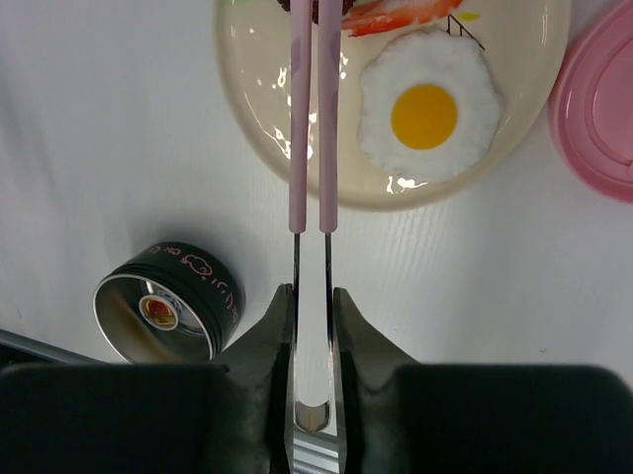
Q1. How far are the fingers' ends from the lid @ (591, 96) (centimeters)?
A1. About 20.1 centimeters.

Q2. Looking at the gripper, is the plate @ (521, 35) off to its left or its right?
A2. Right.

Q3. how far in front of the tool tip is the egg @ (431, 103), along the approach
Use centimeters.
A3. About 13.5 centimeters.

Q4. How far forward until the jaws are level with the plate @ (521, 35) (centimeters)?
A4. About 14.4 centimeters.

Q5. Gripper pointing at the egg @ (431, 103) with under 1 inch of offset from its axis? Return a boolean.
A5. False

